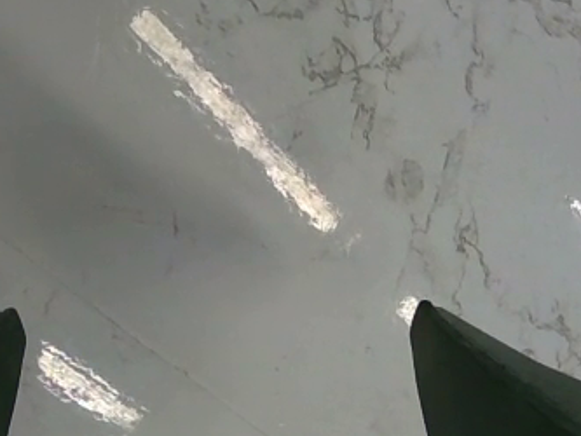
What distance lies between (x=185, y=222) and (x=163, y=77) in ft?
0.119

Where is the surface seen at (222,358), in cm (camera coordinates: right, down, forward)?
(-1.9, 3.9, 18.7)

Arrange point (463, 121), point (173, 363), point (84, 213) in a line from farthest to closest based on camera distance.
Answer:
point (463, 121), point (173, 363), point (84, 213)

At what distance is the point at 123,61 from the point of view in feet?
0.507

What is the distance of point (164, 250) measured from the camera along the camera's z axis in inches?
6.73

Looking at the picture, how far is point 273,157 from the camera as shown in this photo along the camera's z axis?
7.00 inches

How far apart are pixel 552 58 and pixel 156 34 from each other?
0.120 m

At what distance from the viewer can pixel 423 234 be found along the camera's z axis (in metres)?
0.206

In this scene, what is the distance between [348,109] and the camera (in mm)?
184

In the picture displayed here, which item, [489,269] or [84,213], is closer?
[84,213]

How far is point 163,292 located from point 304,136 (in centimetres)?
5.4

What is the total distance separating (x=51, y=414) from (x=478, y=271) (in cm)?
13.4

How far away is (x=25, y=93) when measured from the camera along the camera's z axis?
147mm

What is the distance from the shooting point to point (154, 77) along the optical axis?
15.9 cm

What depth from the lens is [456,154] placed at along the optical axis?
0.667 ft

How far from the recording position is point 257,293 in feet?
0.611

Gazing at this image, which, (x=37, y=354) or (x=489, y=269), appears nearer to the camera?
(x=37, y=354)

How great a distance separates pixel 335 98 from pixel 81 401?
0.103 meters

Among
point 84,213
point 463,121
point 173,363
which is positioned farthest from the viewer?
point 463,121

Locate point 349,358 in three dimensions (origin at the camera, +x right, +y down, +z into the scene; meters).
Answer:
(0.017, 0.042, 0.206)

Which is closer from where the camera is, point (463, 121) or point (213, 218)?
point (213, 218)

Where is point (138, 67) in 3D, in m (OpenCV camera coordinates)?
(-0.035, -0.035, 0.156)

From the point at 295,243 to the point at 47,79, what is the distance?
0.254 feet
